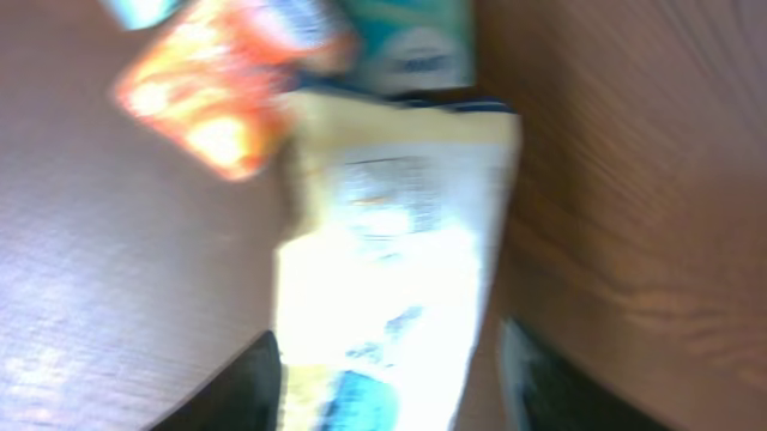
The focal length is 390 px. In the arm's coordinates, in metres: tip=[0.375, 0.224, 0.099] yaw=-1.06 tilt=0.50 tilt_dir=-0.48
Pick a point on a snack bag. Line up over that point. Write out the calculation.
Snack bag: pixel (438, 195)
Where the gripper would land: (317, 283)
Error right in the image ≈ 0.044 m
Error up in the image ≈ 0.033 m
Image right, in the arm's axes = (cos(yaw), sin(yaw)) = (cos(-1.06), sin(-1.06)) = (0.489, -0.872)
Image up, in the arm's axes = (-sin(yaw), cos(yaw)) = (0.872, 0.489)
Move = error right * image right + error up * image up = 0.044 * (0.489, -0.872) + 0.033 * (0.872, 0.489) = (0.050, -0.022) m
Target = tip + move = (0.375, 0.224) + (0.050, -0.022) = (0.425, 0.202) m
Length of the move = sqrt(0.050^2 + (-0.022)^2) = 0.055 m
Lined up before moving (within 0.02 m)? 0.055 >= 0.02, so no
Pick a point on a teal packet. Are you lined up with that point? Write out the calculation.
Teal packet: pixel (416, 53)
Where the gripper would land: (317, 283)
Error right in the image ≈ 0.048 m
Error up in the image ≈ 0.090 m
Image right, in the arm's axes = (cos(yaw), sin(yaw)) = (cos(-1.06), sin(-1.06)) = (0.489, -0.872)
Image up, in the arm's axes = (-sin(yaw), cos(yaw)) = (0.872, 0.489)
Move = error right * image right + error up * image up = 0.048 * (0.489, -0.872) + 0.090 * (0.872, 0.489) = (0.102, 0.002) m
Target = tip + move = (0.375, 0.224) + (0.102, 0.002) = (0.477, 0.226) m
Length of the move = sqrt(0.102^2 + 0.002^2) = 0.102 m
Lined up (within 0.02 m)? 0.102 >= 0.02, so no
